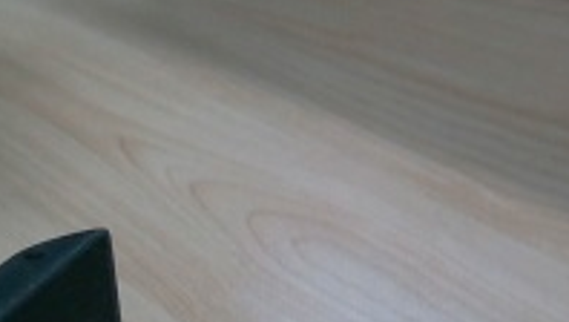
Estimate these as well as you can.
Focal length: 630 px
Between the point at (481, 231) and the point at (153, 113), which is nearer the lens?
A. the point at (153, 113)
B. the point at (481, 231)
B.
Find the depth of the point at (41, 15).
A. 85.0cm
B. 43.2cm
B.
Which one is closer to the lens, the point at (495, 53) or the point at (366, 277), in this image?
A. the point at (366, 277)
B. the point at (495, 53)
A.
